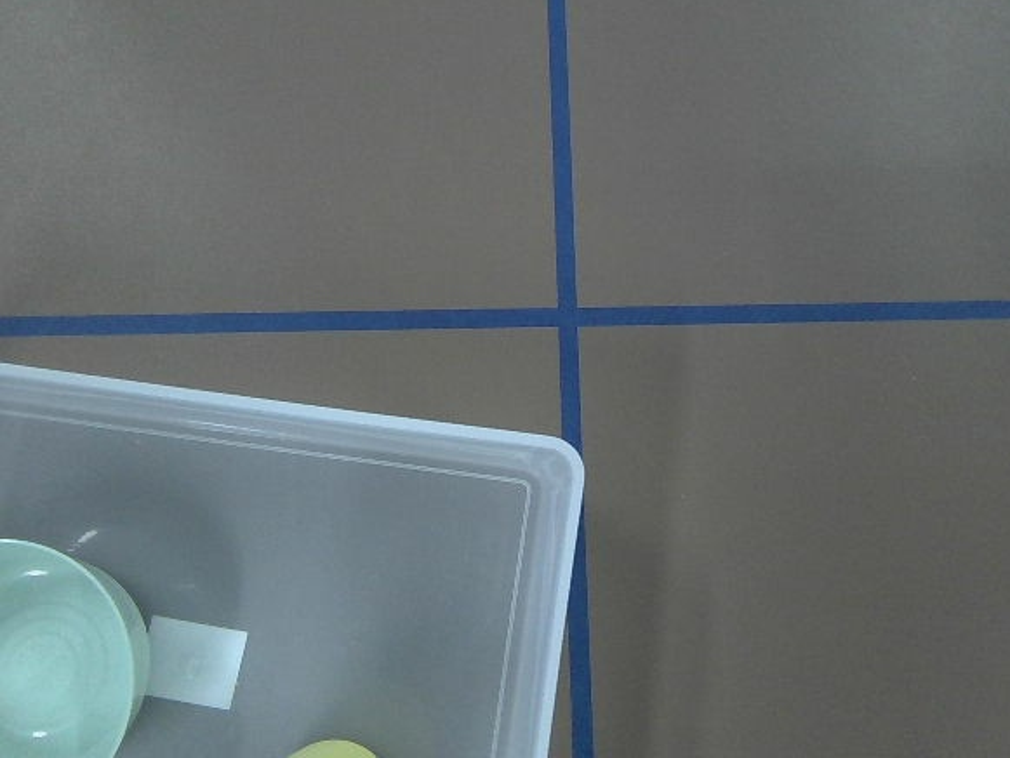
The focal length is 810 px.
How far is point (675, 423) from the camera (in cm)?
40.8
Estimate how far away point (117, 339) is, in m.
0.399
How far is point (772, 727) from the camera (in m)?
0.384
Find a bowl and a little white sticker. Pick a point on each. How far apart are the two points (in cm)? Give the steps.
Bowl: at (75, 649), depth ≈ 37.2 cm
Little white sticker: at (195, 658), depth ≈ 37.5 cm
Offset across the image ≈ 5.5 cm
Depth offset = 37.5 - 37.2 = 0.3 cm
Total distance = √(offset across the image² + depth offset²) = √(5.5² + 0.3²) = 5.5 cm
